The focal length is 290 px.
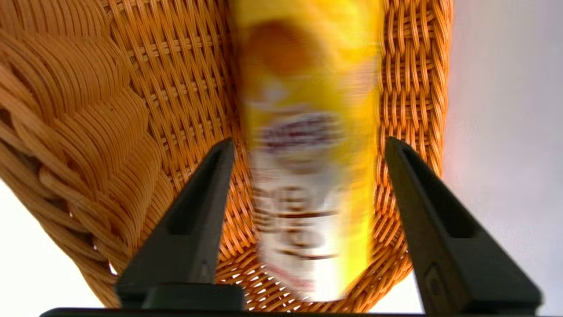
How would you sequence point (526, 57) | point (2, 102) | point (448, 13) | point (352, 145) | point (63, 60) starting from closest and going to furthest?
point (2, 102), point (63, 60), point (352, 145), point (448, 13), point (526, 57)

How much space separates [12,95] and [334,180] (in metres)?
0.114

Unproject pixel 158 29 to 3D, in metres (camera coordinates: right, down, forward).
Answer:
(-0.063, -0.065, 0.142)

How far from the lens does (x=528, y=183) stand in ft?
0.708

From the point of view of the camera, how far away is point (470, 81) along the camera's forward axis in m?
0.214

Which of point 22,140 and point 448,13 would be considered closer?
point 22,140

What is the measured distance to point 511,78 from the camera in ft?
0.647

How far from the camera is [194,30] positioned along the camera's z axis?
0.152 meters

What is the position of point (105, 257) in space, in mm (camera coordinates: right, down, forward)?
(-54, 29, 85)

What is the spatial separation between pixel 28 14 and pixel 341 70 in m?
0.108

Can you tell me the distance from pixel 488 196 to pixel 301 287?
0.190 m

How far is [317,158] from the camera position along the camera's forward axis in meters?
0.131

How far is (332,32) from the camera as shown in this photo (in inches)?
4.51

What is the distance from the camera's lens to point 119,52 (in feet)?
0.435

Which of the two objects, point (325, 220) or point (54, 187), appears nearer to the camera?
point (54, 187)

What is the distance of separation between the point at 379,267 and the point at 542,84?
0.166m

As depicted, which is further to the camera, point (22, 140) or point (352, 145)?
point (352, 145)

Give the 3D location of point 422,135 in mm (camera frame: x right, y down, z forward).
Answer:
(92, -16, 189)

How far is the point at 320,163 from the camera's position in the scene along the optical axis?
132 millimetres

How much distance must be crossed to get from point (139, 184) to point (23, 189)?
0.051m

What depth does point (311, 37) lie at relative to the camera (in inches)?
4.52

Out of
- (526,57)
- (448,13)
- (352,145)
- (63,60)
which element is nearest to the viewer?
(63,60)

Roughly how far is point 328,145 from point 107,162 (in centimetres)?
8.8
